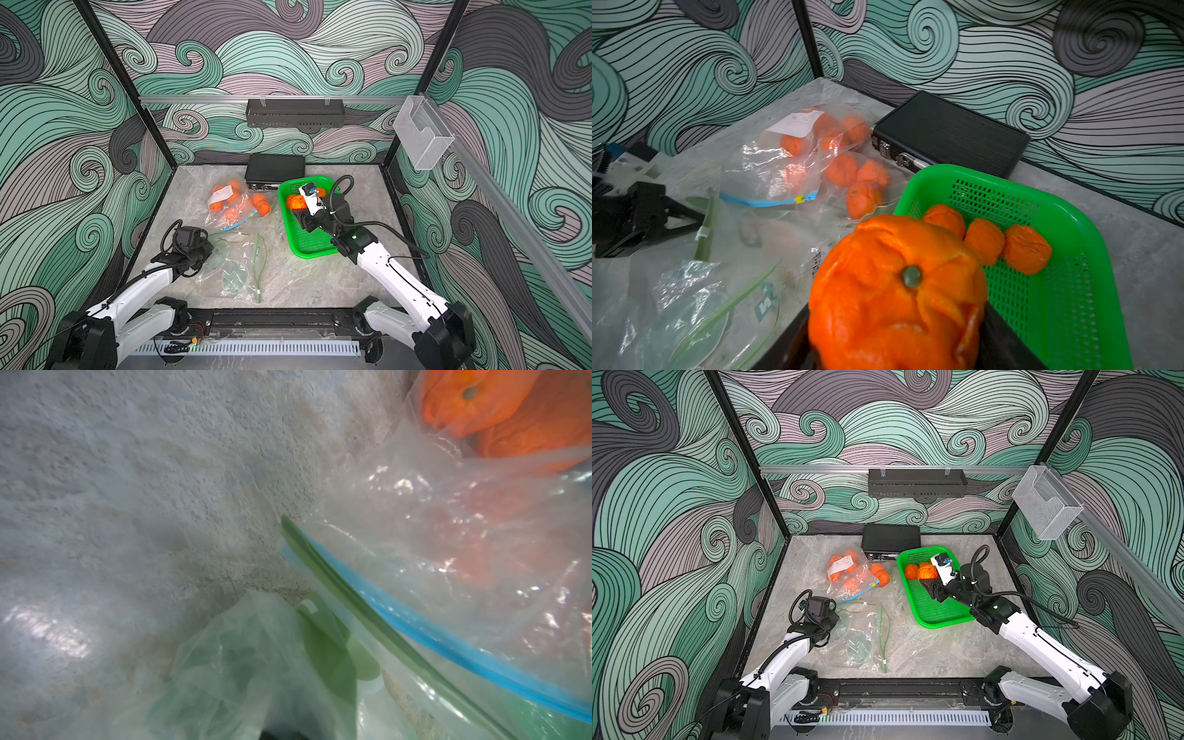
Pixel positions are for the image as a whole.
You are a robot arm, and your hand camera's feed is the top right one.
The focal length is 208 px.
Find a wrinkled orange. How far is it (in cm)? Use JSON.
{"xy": [896, 298], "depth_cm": 6.5}
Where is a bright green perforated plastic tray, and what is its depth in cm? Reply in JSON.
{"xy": [1072, 288], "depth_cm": 26.7}
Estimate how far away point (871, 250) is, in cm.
7.6
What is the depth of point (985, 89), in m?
0.477
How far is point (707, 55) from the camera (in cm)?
54.9
